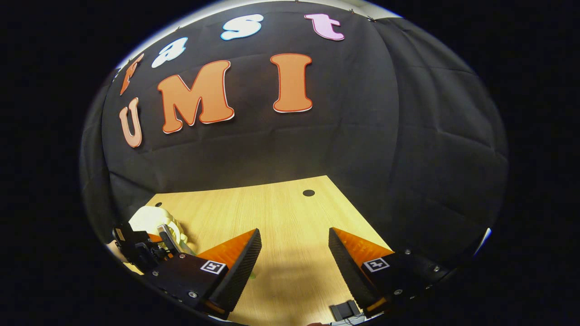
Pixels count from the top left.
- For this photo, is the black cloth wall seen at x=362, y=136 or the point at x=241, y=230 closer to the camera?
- The point at x=241, y=230
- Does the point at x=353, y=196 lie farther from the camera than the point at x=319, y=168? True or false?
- True
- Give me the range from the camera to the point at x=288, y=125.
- 57.1 cm
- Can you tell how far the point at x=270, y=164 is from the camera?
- 67.0 cm
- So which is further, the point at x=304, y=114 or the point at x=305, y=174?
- The point at x=305, y=174
